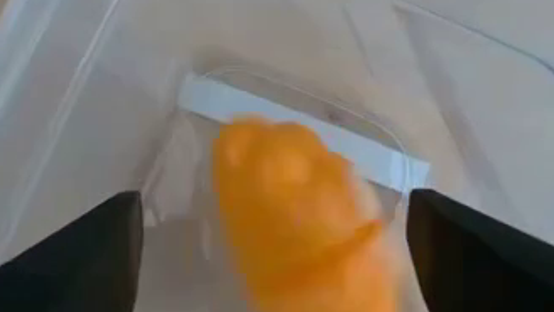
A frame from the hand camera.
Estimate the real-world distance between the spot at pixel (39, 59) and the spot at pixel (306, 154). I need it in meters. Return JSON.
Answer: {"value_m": 0.09}
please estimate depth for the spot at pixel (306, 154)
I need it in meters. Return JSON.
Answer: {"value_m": 0.15}
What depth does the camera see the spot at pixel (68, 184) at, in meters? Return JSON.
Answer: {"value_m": 0.17}
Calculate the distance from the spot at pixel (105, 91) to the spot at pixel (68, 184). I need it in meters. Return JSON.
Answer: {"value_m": 0.03}
